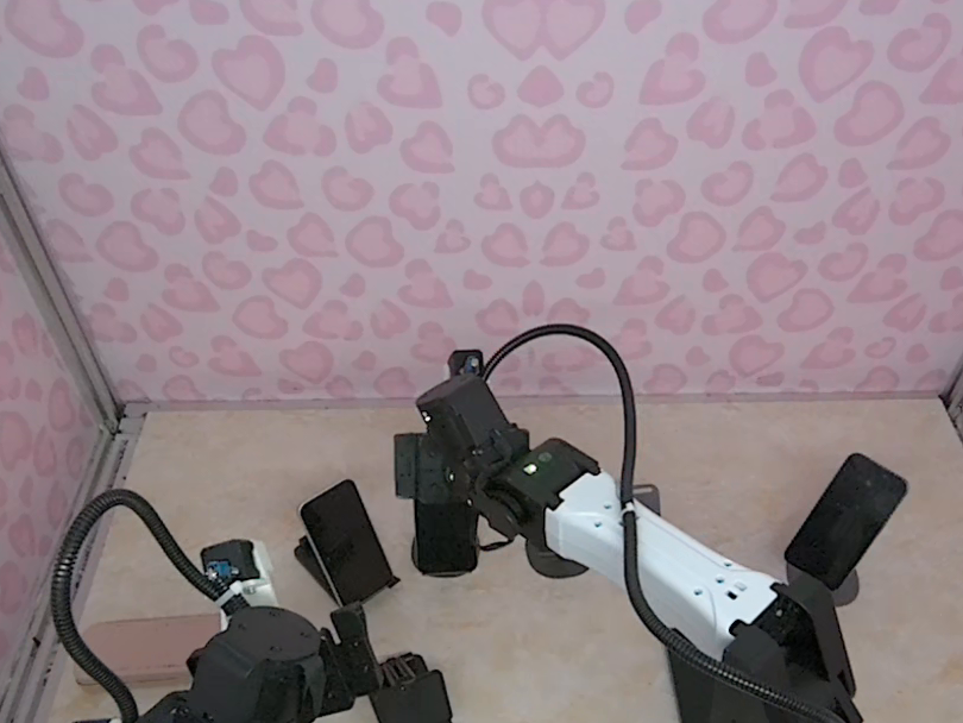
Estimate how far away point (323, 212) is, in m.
1.04
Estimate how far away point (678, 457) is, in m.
1.18
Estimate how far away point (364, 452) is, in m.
1.20
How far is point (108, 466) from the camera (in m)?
1.19
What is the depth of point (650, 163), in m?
1.00
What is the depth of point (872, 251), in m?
1.10
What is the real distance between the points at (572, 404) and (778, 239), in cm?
33.9
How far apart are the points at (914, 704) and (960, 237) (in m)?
0.56
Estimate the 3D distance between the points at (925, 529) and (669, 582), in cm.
62.0
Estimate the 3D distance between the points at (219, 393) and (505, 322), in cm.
41.6
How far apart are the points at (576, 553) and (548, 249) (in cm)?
51.2
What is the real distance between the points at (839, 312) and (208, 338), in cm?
82.8
